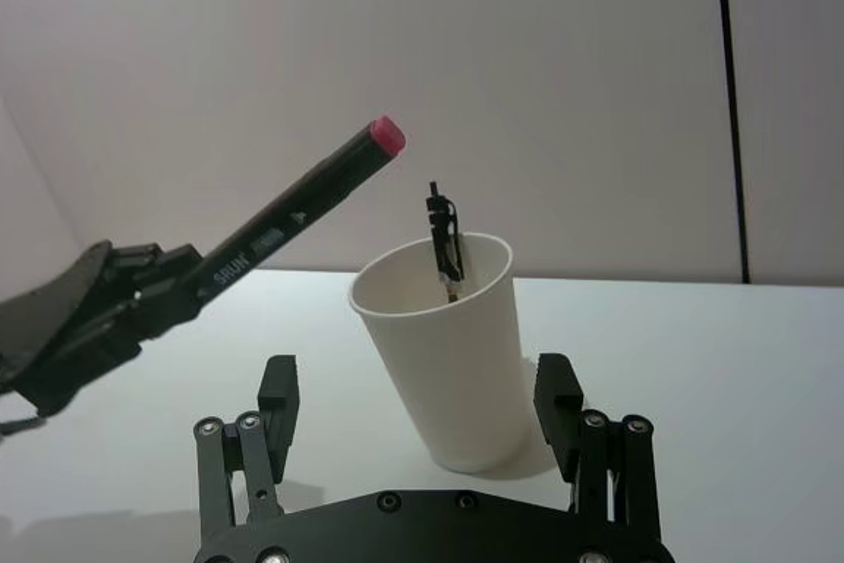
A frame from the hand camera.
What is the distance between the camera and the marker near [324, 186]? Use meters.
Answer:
0.20
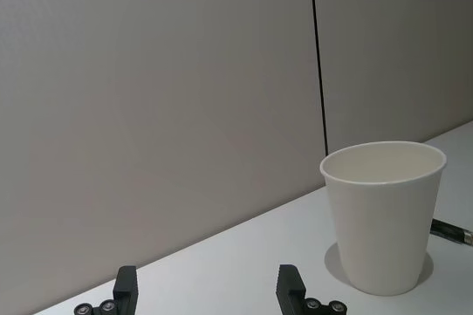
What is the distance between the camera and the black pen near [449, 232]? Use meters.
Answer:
0.33
